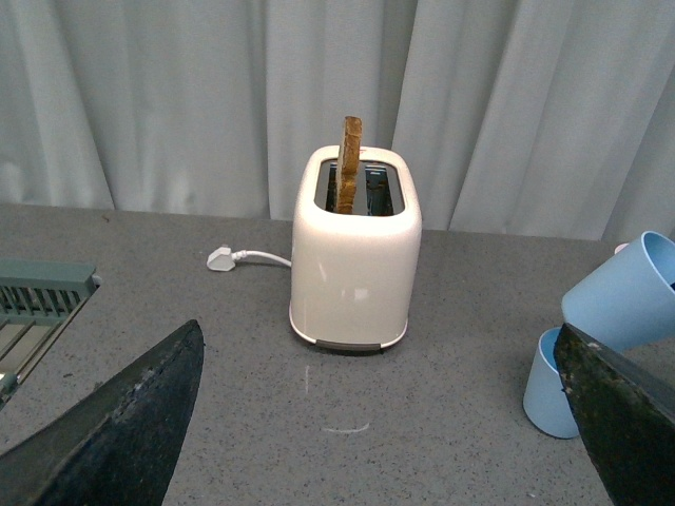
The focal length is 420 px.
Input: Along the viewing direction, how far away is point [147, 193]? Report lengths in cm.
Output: 71.8 cm or so.
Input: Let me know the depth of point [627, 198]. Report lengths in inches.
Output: About 27.3 in from the camera.
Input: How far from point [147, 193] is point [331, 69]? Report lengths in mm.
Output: Best guess: 378 mm.
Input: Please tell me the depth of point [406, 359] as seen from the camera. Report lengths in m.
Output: 0.471 m from the camera.
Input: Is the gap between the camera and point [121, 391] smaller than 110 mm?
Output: yes
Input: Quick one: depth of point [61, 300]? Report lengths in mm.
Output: I'd say 569 mm.
